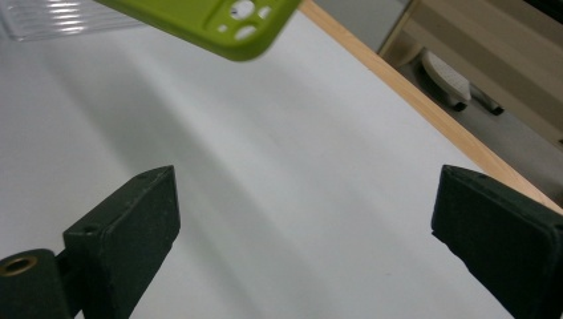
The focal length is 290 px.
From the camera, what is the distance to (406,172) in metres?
0.31

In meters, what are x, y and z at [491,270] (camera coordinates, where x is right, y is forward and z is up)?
(0.056, 0.076, -0.029)

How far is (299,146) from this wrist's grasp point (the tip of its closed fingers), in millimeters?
174

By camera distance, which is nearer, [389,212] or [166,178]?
[166,178]

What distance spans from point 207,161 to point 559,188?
206.1cm

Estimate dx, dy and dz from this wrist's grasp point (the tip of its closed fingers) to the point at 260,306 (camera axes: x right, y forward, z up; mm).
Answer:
(-22, 77, -90)

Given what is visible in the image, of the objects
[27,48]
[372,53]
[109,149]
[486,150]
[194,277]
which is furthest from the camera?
[372,53]

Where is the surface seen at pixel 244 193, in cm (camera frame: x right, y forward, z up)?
(-2.9, 23.6, -2.8)

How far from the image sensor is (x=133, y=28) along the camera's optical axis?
1.031 feet

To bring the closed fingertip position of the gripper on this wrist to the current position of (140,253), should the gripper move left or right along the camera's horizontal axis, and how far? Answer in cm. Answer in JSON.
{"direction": "left", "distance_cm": 4.4}

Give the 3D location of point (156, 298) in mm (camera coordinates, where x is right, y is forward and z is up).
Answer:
(-76, 174, -84)

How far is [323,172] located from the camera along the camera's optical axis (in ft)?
0.90

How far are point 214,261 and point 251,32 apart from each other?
147mm

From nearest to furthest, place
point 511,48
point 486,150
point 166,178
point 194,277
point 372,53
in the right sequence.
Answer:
point 166,178 < point 194,277 < point 486,150 < point 372,53 < point 511,48

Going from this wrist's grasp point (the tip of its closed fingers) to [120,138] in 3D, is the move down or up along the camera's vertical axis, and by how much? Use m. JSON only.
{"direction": "up", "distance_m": 0.023}

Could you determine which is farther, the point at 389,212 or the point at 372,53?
the point at 372,53

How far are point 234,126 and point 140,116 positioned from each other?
0.08 meters

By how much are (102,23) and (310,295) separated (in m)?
0.33

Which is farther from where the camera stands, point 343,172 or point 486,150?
point 486,150

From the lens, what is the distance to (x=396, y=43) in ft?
4.81

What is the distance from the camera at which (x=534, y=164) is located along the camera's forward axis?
5.353ft

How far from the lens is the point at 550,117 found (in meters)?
1.10

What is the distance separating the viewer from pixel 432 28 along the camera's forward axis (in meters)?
1.27

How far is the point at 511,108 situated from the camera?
118.2 cm

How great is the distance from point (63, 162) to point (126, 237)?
0.18 meters

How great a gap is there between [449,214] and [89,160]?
0.755 feet

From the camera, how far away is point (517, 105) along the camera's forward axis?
3.823 feet
